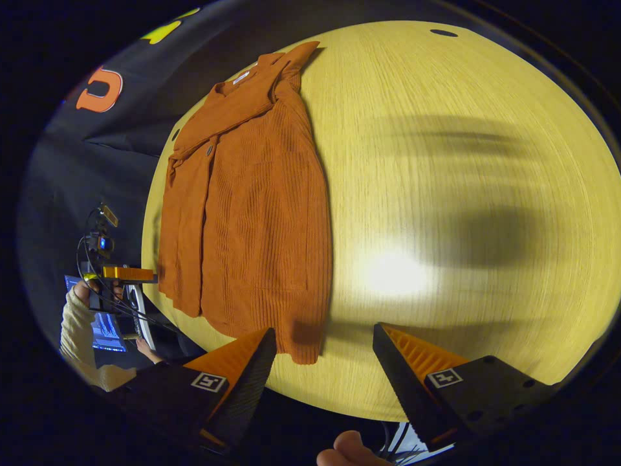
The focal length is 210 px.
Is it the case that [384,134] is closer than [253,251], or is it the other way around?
[384,134]

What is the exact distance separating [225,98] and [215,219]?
0.320 meters

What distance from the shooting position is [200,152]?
12.78 inches

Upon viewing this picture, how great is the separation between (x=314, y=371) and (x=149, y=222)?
0.696 meters

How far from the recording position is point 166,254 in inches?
14.35

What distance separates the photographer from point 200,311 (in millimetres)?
264

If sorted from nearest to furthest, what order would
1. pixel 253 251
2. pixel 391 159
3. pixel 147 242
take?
pixel 391 159, pixel 253 251, pixel 147 242

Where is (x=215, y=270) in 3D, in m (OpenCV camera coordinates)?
(-0.122, 0.052, 0.241)

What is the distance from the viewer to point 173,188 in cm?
39.2

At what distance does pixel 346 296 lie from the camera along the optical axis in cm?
15.5

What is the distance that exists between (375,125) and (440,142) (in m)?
0.064

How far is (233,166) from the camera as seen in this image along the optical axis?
0.254 meters

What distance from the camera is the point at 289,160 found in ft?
0.650

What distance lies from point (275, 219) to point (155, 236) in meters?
0.496

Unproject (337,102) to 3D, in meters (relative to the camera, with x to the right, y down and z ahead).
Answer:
(0.027, -0.168, 0.191)

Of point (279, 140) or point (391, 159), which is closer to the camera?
point (391, 159)

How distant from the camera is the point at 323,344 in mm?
157

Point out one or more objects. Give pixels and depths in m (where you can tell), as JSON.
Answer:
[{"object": "table", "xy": [459, 195], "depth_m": 0.118}, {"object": "garment", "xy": [258, 213], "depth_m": 0.210}, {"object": "cream sleeve", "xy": [78, 323]}, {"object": "lit screen", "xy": [105, 331]}]
